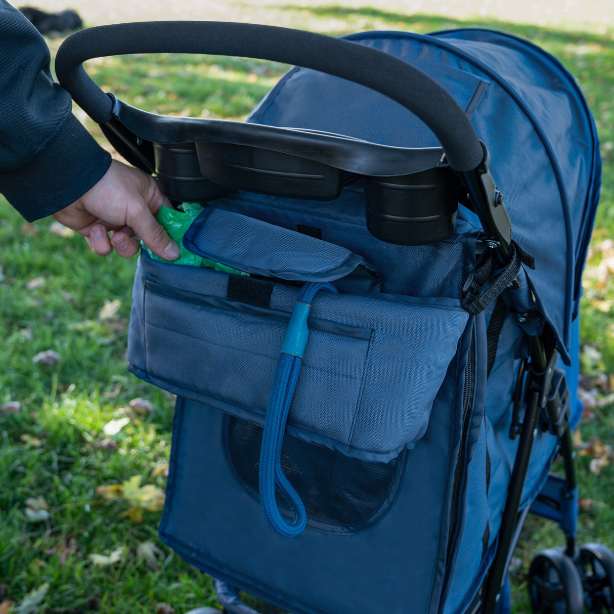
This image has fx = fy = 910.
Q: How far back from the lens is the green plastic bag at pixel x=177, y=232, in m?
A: 1.05 meters.
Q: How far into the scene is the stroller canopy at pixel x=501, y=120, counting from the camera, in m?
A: 1.03 meters.
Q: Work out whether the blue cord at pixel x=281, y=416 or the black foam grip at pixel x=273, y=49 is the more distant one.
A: The blue cord.
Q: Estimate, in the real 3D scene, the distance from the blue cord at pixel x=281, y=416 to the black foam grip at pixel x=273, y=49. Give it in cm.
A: 36 centimeters.
